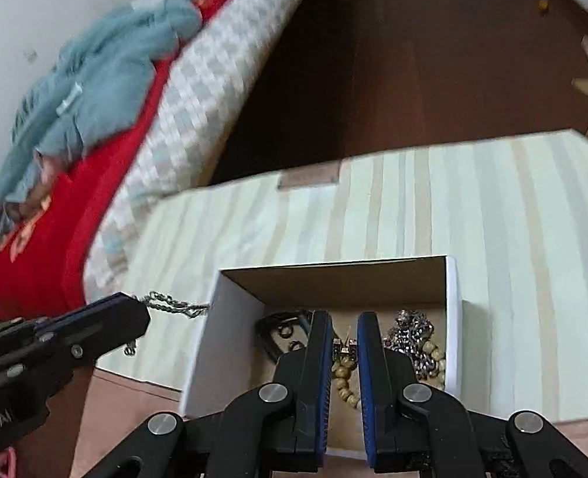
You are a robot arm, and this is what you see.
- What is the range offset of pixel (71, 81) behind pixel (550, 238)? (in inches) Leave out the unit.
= 25.7
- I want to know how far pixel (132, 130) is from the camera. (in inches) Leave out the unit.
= 24.4
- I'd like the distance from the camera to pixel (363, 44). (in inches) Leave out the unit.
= 53.4
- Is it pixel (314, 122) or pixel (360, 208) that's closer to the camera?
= pixel (360, 208)
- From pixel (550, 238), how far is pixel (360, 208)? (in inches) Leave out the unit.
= 6.8
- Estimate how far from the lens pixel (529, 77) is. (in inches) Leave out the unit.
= 33.9
